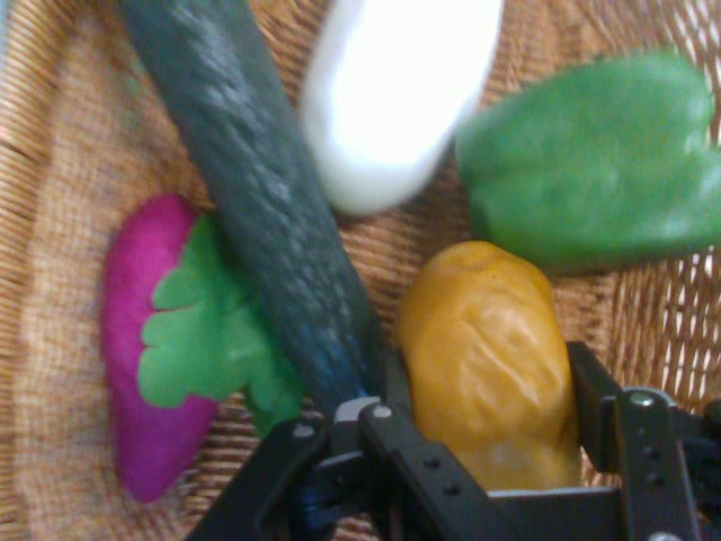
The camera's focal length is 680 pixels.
Operator: Next: pixel x=123, y=316 or the long dark green cucumber located at x=264, y=214, which is closer to the camera?
Robot: The long dark green cucumber located at x=264, y=214
Operator: Is a white radish visible?
Robot: Yes
Operator: Locate a green bell pepper with one point.
Robot: x=590, y=169
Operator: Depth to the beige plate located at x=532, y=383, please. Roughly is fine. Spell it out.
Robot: Can't see any beige plate
Operator: Find the yellow-orange potato-like vegetable and give the pixel.
Robot: x=488, y=358
